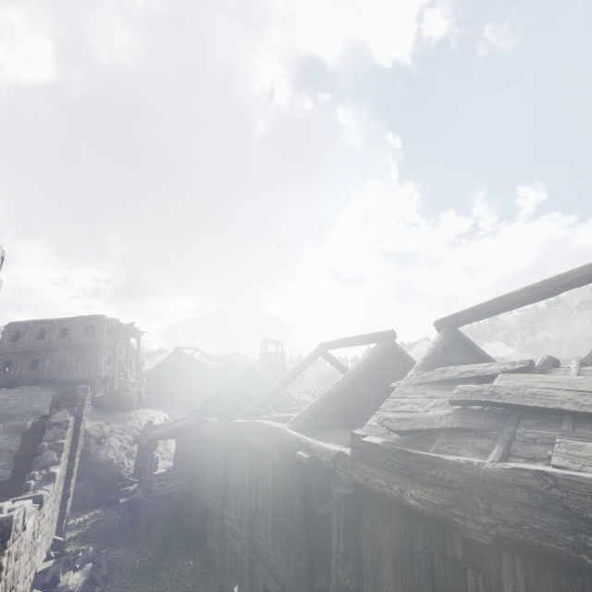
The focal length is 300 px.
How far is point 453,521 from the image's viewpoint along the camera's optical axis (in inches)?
152

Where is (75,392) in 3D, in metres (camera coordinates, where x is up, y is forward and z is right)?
(-4.57, 13.99, -10.43)

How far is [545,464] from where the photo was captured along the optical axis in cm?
341

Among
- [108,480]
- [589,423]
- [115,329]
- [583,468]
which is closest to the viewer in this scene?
[583,468]

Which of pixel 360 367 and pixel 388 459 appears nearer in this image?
pixel 388 459

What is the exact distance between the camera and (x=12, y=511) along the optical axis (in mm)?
5766

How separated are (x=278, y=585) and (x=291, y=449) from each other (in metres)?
3.24

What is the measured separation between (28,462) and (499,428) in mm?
17480

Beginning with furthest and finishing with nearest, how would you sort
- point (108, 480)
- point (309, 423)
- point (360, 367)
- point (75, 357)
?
point (75, 357) > point (108, 480) > point (360, 367) > point (309, 423)

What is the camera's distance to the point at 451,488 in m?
4.00

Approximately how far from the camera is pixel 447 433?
4688 mm

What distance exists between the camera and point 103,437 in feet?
63.6

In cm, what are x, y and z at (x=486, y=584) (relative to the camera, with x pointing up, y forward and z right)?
(-343, 353, 226)

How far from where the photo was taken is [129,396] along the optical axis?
23.0 meters

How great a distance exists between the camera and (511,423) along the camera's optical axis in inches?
164

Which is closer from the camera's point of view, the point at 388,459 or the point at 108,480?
the point at 388,459

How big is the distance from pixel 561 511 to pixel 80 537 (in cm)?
1820

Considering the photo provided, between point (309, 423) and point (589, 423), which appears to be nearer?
point (589, 423)

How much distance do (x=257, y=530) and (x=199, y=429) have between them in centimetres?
729

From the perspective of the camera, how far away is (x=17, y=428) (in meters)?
19.9

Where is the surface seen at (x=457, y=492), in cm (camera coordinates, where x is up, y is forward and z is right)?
(-261, 393, 214)

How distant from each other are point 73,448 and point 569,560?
16.9 meters

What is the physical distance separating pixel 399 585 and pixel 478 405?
296 centimetres
